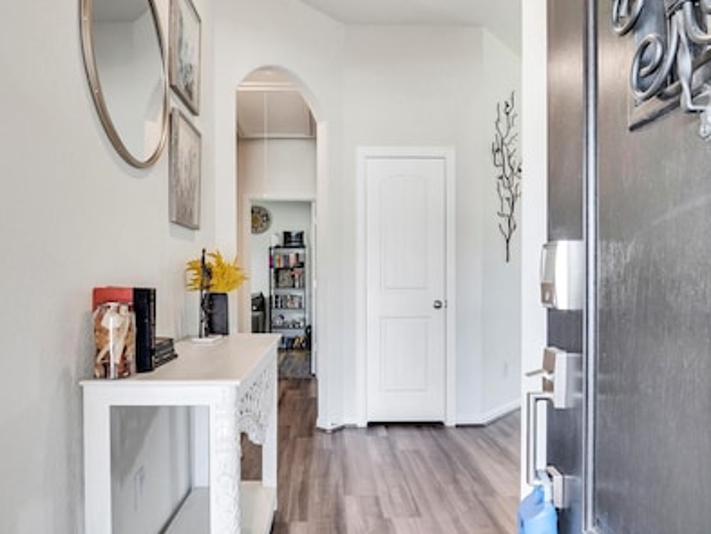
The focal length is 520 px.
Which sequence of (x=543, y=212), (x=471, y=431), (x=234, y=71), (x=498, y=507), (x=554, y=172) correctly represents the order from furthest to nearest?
(x=471, y=431) → (x=234, y=71) → (x=498, y=507) → (x=543, y=212) → (x=554, y=172)

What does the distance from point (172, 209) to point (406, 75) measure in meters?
2.45

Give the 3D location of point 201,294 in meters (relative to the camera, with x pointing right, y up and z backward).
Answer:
(-0.67, -0.12, -2.25)

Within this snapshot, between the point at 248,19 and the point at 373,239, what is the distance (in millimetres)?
1703

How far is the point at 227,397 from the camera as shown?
1281 mm

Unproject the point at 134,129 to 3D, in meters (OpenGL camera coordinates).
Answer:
(-0.73, 0.45, -1.69)

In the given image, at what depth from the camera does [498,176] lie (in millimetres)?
4174

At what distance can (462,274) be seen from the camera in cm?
398

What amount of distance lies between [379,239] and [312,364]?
3011 millimetres

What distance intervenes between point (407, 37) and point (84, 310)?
3.35 metres

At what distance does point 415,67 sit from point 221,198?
1.88 meters

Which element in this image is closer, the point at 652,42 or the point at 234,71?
the point at 652,42

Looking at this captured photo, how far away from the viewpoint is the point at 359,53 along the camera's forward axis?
390 cm

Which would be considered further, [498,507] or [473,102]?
[473,102]

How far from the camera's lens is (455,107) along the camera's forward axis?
3967 mm

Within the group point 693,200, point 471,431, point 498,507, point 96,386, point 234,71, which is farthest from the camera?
point 471,431

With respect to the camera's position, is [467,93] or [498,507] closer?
[498,507]

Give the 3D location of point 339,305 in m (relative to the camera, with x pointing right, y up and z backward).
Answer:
(-0.13, -0.28, -3.86)

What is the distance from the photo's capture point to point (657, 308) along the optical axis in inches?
22.3

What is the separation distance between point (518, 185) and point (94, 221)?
349 cm

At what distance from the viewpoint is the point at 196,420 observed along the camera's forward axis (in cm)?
253

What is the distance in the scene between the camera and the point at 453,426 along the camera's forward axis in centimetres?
389

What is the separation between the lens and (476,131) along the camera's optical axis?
3995mm
